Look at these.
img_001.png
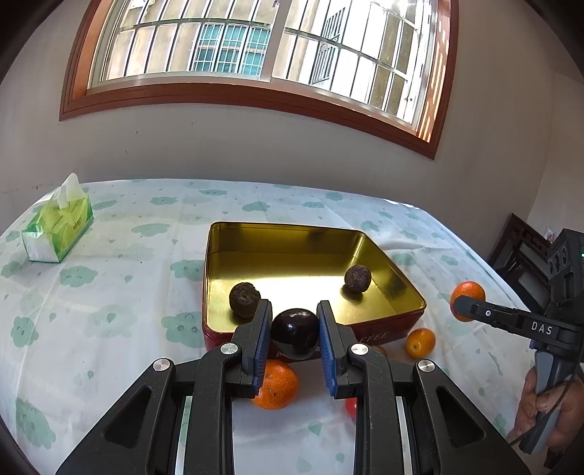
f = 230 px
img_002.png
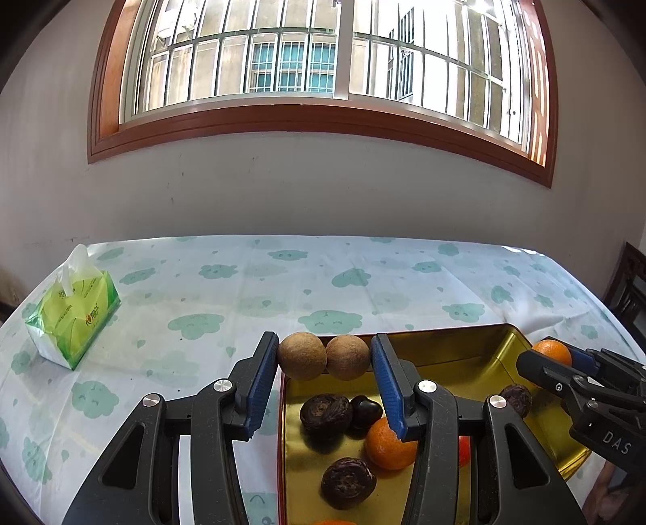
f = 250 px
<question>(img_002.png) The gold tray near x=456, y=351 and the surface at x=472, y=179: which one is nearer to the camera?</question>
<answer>the gold tray near x=456, y=351</answer>
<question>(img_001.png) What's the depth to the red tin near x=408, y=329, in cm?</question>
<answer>about 22.6 centimetres</answer>
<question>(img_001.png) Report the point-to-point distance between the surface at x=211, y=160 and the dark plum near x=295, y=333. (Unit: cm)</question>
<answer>about 67.0 centimetres</answer>
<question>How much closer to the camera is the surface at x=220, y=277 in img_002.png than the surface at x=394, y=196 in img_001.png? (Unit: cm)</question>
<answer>54.4 centimetres</answer>
